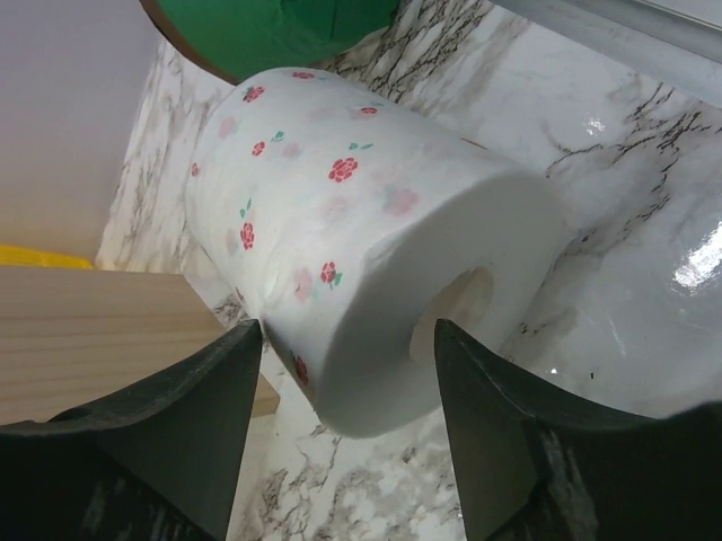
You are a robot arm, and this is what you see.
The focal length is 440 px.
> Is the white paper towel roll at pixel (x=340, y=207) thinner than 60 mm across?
no
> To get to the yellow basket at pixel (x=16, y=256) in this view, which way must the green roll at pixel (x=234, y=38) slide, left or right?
left
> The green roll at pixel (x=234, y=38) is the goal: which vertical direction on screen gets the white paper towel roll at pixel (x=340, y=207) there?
up
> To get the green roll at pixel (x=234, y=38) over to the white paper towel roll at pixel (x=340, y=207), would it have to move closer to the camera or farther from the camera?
closer
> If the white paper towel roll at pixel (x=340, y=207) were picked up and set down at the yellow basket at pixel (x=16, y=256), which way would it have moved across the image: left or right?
left
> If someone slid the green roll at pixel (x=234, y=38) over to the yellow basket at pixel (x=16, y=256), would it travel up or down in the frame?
down
